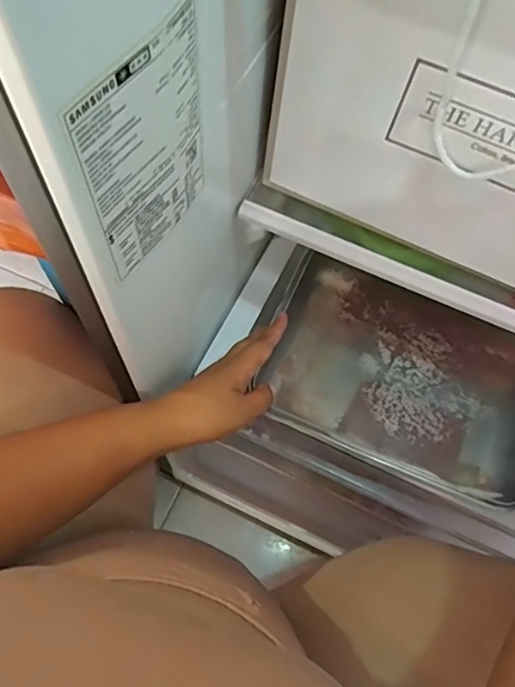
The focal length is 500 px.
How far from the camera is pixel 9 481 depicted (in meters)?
0.30

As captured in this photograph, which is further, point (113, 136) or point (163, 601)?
point (163, 601)

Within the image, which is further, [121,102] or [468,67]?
[468,67]

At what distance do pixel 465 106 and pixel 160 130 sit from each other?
173 mm

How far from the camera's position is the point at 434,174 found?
13.17 inches

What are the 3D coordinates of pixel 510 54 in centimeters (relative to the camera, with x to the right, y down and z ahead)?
(12.4, -14.2, 26.8)

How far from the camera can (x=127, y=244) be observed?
0.846ft

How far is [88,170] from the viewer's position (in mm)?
201

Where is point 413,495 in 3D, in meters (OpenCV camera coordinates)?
(0.141, 0.139, 0.450)

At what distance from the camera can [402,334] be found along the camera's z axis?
468 millimetres

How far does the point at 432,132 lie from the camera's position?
30.8 centimetres

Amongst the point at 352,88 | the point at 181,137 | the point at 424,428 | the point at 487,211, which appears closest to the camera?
the point at 181,137

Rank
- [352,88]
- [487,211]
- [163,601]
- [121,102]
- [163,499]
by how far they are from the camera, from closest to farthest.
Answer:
[121,102], [163,601], [352,88], [487,211], [163,499]

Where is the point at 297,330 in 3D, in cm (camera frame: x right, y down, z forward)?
(3.9, -1.1, 50.8)

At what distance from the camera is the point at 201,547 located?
38.9 cm

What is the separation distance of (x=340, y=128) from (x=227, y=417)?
0.21 meters

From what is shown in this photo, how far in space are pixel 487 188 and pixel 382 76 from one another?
0.10m

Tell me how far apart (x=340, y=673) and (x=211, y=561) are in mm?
126

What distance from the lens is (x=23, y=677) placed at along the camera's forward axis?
18.5 cm

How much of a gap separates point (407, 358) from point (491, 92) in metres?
0.23

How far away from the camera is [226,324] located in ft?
1.66

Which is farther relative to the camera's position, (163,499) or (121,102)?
(163,499)

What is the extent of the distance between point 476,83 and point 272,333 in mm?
223
